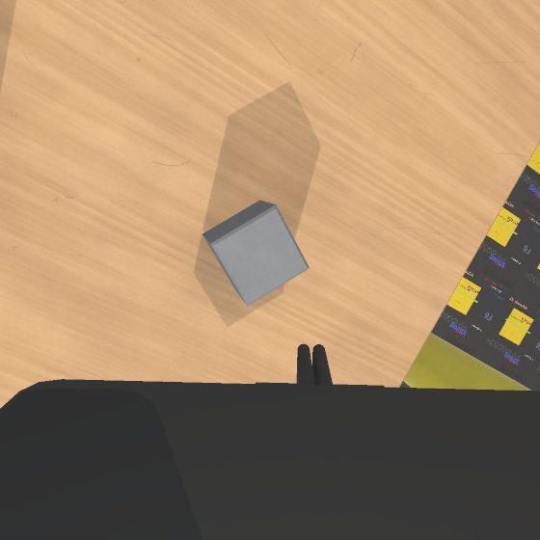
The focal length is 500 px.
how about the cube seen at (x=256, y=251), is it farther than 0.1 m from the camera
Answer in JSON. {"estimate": true}
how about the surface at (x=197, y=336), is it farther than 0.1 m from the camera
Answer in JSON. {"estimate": true}
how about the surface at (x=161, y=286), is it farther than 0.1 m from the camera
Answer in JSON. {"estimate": true}
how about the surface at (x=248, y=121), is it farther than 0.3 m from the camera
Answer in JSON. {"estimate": false}
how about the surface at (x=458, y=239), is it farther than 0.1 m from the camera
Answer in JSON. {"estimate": true}
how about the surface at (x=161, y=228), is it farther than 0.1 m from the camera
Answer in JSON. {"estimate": true}
